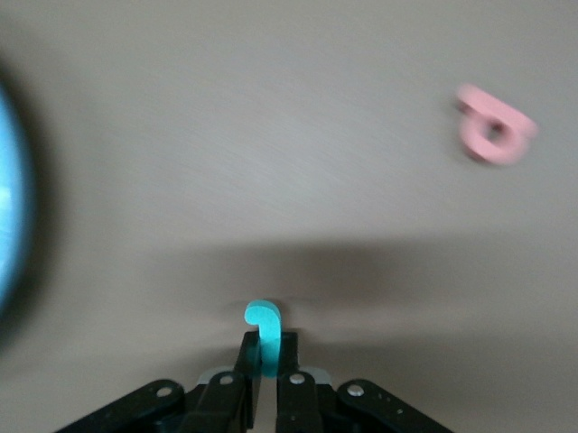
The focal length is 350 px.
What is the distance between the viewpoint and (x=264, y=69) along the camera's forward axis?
162 mm

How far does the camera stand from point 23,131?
0.169 metres

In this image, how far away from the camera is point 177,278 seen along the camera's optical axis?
0.167 m

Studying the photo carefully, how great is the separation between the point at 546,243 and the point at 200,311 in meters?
0.161

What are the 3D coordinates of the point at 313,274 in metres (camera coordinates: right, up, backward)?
(0.010, -0.025, -0.162)

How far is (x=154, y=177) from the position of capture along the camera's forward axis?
0.546 feet

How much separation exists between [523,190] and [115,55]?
0.200 metres

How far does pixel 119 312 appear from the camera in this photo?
6.64 inches

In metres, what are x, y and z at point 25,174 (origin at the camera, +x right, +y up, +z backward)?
(-0.116, 0.020, -0.151)

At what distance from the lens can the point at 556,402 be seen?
15.5 centimetres

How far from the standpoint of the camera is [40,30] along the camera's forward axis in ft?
0.554

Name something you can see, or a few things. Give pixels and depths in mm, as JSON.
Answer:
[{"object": "table", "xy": [270, 134], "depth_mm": 162}]

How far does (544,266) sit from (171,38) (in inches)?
7.91

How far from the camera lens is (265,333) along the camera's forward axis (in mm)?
146
